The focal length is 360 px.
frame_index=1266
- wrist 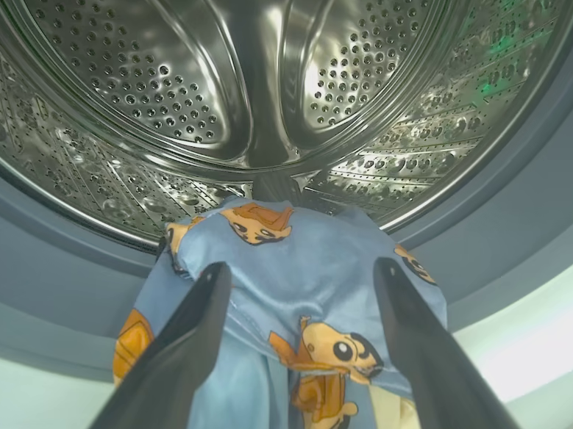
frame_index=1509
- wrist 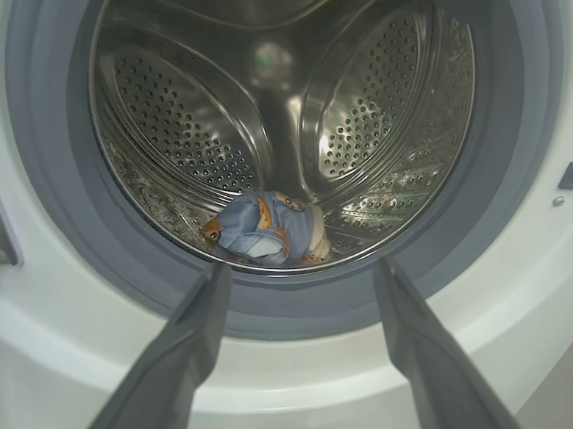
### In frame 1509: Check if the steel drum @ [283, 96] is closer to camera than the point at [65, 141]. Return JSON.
{"estimate": false}

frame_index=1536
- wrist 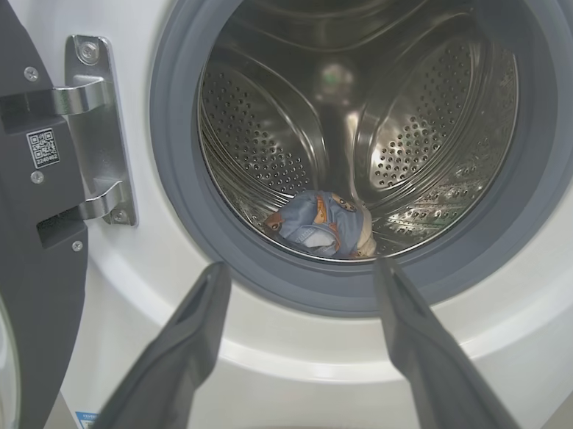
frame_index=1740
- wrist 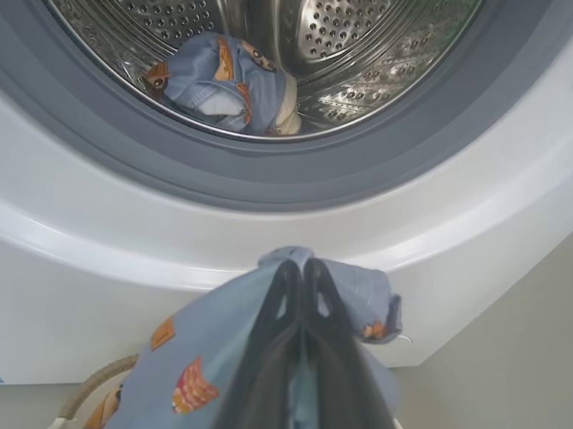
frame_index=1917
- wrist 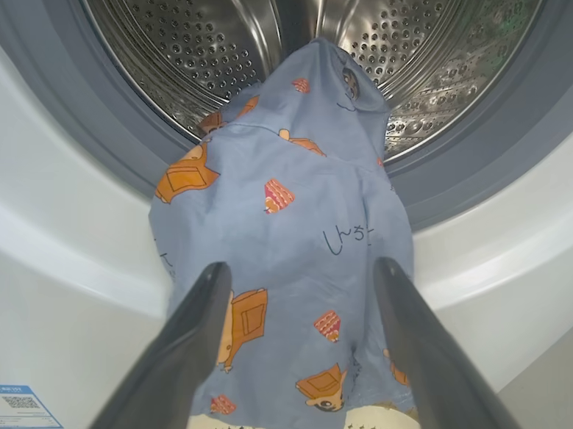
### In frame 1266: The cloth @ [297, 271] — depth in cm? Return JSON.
{"estimate_cm": 16.1}

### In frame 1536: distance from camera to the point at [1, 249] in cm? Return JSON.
{"estimate_cm": 19.3}

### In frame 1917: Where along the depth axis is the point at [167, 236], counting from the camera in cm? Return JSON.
{"estimate_cm": 20.7}

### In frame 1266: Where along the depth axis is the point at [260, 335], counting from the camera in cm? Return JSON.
{"estimate_cm": 14.6}

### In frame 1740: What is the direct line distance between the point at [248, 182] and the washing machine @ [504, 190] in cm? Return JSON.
{"estimate_cm": 18.8}

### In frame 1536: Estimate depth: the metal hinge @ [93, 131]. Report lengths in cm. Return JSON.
{"estimate_cm": 26.1}

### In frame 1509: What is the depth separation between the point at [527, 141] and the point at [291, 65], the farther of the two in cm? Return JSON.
{"estimate_cm": 25.8}

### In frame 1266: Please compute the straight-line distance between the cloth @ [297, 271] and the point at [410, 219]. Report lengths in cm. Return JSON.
{"estimate_cm": 10.8}

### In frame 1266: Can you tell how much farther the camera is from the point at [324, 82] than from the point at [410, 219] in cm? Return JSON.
{"estimate_cm": 18.8}

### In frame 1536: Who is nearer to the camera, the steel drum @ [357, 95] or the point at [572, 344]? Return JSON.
{"estimate": "point at [572, 344]"}

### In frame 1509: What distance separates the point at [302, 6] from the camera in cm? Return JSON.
{"estimate_cm": 43.5}

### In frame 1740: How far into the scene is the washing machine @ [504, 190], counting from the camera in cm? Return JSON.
{"estimate_cm": 25.9}

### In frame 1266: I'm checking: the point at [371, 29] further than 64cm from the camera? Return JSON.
{"estimate": false}

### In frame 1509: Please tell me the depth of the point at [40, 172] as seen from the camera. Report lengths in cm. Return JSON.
{"estimate_cm": 21.3}

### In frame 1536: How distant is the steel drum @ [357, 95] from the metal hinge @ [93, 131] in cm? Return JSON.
{"estimate_cm": 40.0}

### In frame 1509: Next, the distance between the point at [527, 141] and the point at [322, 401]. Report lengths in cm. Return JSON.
{"estimate_cm": 27.2}

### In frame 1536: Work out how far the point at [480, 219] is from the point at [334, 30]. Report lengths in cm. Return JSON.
{"estimate_cm": 32.4}

